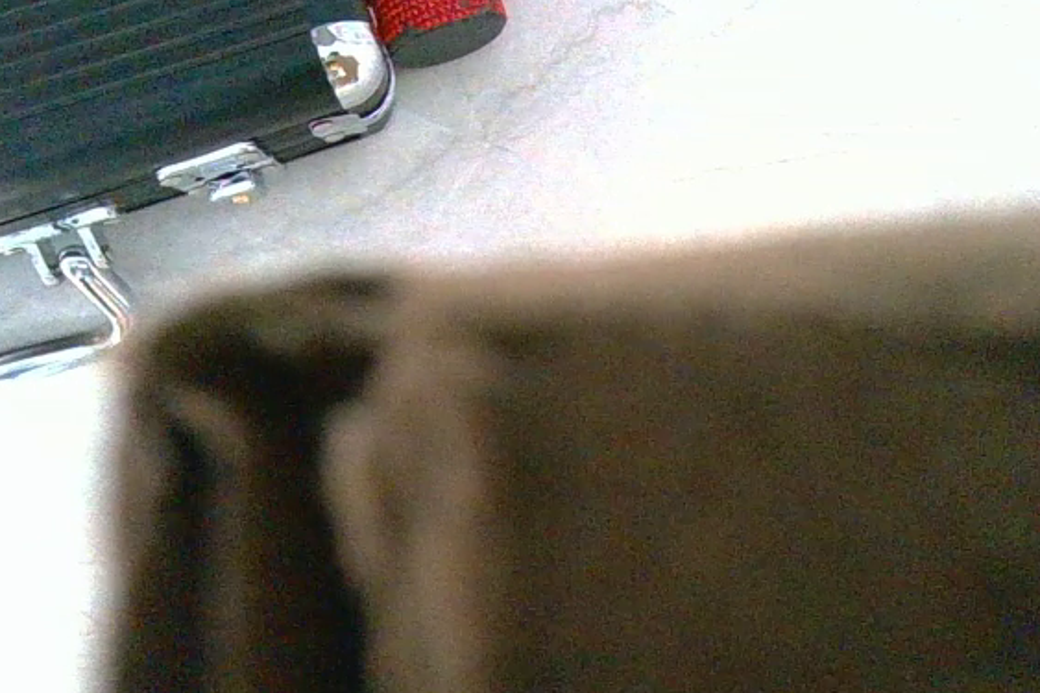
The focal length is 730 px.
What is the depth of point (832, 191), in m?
0.26
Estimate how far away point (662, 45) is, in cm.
24.2
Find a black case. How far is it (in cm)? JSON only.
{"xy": [111, 82], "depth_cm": 16.6}
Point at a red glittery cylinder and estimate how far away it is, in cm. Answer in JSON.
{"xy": [431, 23], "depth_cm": 19.9}
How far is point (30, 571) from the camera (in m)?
0.25
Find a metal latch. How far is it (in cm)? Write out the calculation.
Pixel: (226, 174)
Opposite edges: (183, 191), (276, 162)
Size in pixels = √((276 − 183)² + (191 − 162)²) = 97 px
Real size ≈ 2.7 cm
Depth = focal length × real size / size in pixels = 730 × 2.7 / 97 = 20.3 cm
